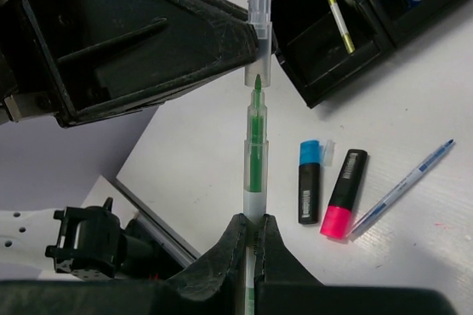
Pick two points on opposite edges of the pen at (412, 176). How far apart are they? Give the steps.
Actual size ~ 14.0 cm
Opposite edges: (351, 235), (452, 140)
Size in pixels = sqrt((452 - 351)**2 + (235 - 140)**2) = 139 px
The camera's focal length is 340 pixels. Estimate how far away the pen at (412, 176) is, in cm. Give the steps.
Distance = focal length * actual size / size in pixels = 340 * 14.0 / 139 = 34.2 cm
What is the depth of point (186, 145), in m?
0.590
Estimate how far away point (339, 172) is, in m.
0.382
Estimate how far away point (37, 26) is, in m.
0.127
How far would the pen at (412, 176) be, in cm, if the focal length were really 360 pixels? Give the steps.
Distance = focal length * actual size / size in pixels = 360 * 14.0 / 139 = 36.3 cm
